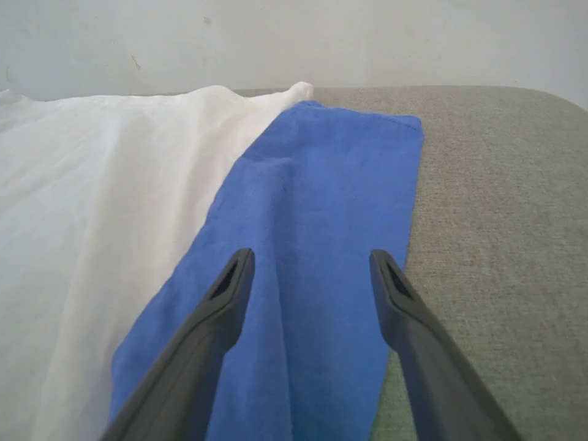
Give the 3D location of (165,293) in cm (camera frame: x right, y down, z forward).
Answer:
(-5.3, 3.0, 12.5)

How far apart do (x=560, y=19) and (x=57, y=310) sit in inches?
23.55

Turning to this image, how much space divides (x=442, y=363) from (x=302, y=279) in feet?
0.23

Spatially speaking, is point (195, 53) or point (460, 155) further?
point (195, 53)

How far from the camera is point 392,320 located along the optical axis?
0.08 metres

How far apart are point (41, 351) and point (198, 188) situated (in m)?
0.10

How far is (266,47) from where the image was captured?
45.0cm

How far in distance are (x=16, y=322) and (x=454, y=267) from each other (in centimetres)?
19.8

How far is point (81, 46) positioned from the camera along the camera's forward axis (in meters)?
0.48

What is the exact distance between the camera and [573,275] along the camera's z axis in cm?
13.1

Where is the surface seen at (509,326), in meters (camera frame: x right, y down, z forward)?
(0.089, 0.044, 0.114)

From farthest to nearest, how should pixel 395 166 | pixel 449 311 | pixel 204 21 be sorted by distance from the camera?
pixel 204 21, pixel 395 166, pixel 449 311

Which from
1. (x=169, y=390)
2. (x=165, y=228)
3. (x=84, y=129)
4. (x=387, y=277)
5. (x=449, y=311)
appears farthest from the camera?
(x=84, y=129)

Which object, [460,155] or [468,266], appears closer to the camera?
[468,266]

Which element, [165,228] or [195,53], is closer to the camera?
[165,228]

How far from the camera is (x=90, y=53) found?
1.594ft

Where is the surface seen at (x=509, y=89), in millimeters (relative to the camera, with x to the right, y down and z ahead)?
(244, -148, 329)

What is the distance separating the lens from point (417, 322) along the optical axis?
76mm

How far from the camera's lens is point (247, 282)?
9.6 cm

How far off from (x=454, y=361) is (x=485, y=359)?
6.0 centimetres

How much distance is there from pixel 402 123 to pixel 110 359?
8.95 inches

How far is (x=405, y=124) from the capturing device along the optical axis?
227mm

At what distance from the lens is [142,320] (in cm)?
11.6
